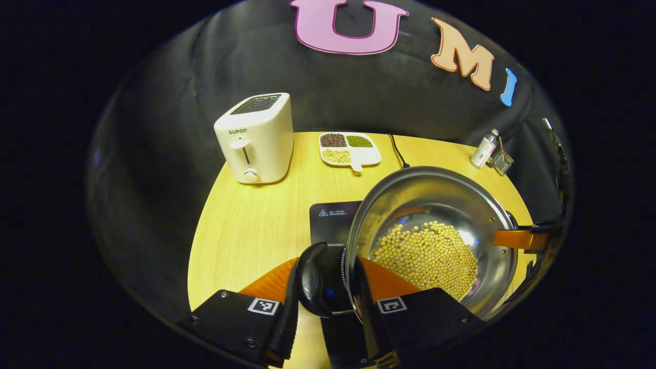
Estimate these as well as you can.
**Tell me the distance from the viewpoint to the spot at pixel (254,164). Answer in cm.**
It's 28.1 cm away.

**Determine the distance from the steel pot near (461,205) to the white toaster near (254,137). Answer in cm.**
About 35.5 cm apart.

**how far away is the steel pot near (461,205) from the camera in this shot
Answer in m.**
The depth is 0.196 m.

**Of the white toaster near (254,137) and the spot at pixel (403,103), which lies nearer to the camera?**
I'd say the white toaster near (254,137).

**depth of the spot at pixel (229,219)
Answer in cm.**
Around 27.0 cm.

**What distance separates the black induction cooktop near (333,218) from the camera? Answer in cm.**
The camera is 22.9 cm from the black induction cooktop near (333,218).

